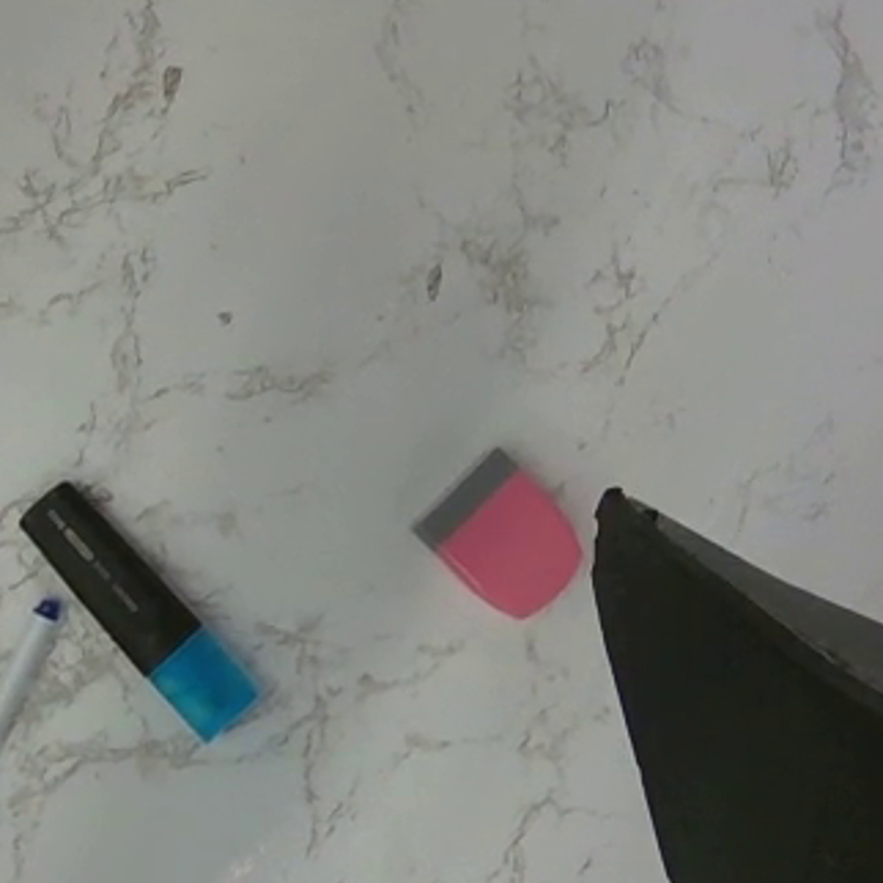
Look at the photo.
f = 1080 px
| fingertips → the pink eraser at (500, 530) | 9.7 in. |
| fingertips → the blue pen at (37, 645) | 10.5 in. |
